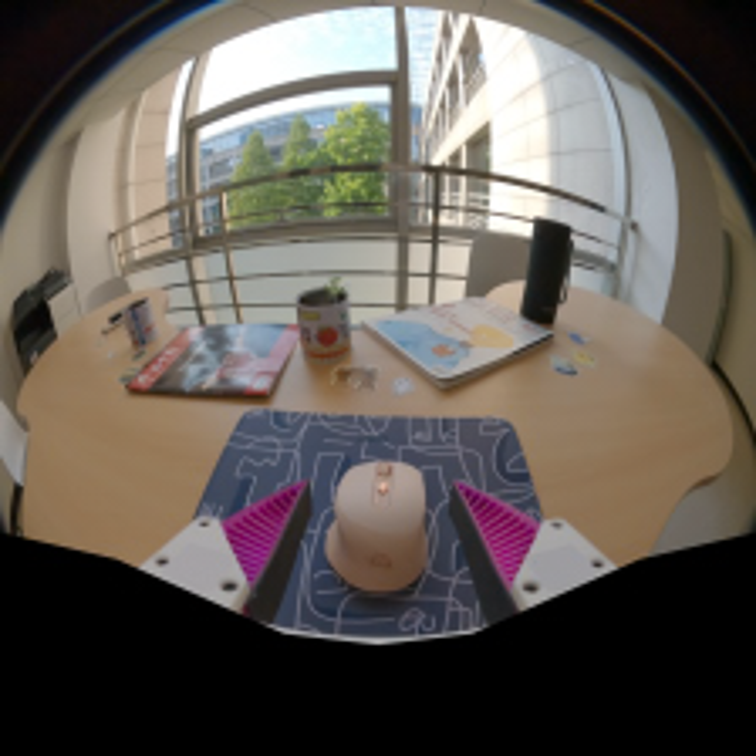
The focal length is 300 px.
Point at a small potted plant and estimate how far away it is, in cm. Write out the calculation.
Position in the image: (325, 312)
Edges: (298, 318), (349, 318)
Apparent span = 349 - 298 = 51 px
Physical span ≈ 6.7 cm
Distance from the camera = focal length × physical span / apparent span = 300 × 6.7 / 51 = 39.4 cm
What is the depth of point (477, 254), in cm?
116.1
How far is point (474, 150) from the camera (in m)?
1.551
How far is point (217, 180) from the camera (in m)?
1.433
